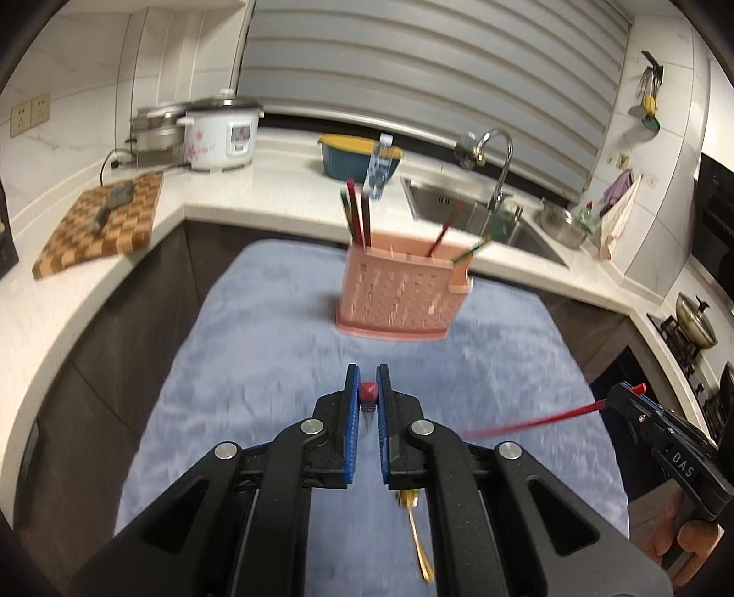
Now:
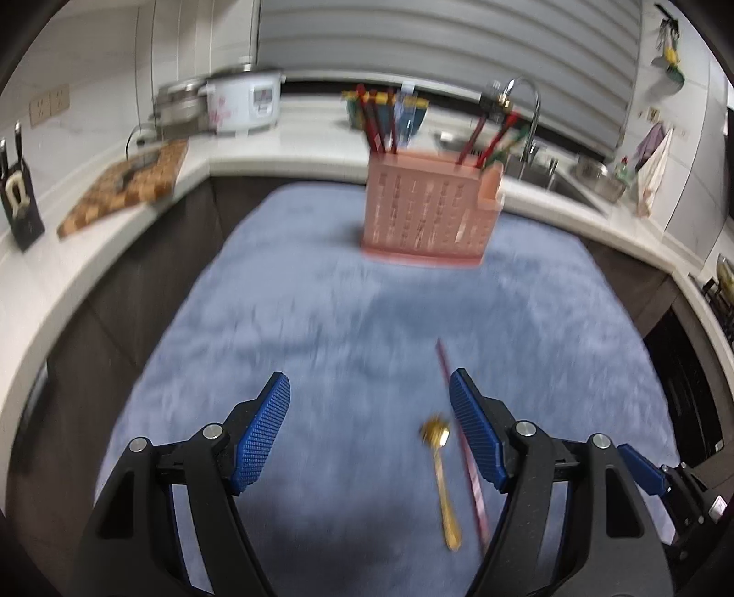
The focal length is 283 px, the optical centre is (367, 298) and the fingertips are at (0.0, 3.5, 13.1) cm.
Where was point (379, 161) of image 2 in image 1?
[359, 251]
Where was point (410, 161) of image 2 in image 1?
[389, 254]
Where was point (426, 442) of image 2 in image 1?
[403, 504]
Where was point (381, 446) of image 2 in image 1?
[366, 508]
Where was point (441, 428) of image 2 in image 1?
[414, 493]
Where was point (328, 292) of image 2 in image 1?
[309, 371]
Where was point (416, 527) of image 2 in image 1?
[399, 567]
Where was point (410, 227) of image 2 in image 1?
[384, 309]
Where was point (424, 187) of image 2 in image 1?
[400, 276]
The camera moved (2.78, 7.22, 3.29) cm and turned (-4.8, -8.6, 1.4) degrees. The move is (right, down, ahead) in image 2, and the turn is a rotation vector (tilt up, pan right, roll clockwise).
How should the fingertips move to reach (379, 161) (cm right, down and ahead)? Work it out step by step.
In image 1: (359, 251)
Lens distortion: too large to triangulate
Depth ≈ 29.9 cm
Right of the camera ≈ 1.4 cm
Down from the camera ≈ -15.7 cm
From the fingertips = (right, down, depth) - fingertips = (1.4, -15.7, 29.9) - (0.0, 3.5, 13.1) = (1.4, -19.2, 16.8) cm
If I closed now, would that point be between the fingertips? no
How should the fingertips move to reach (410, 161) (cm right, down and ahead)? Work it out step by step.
In image 1: (389, 254)
Lens distortion: too large to triangulate
Depth ≈ 29.3 cm
Right of the camera ≈ 4.9 cm
Down from the camera ≈ -15.5 cm
From the fingertips = (right, down, depth) - fingertips = (4.9, -15.5, 29.3) - (0.0, 3.5, 13.1) = (4.9, -19.0, 16.2) cm
If I closed now, would that point be between the fingertips? no
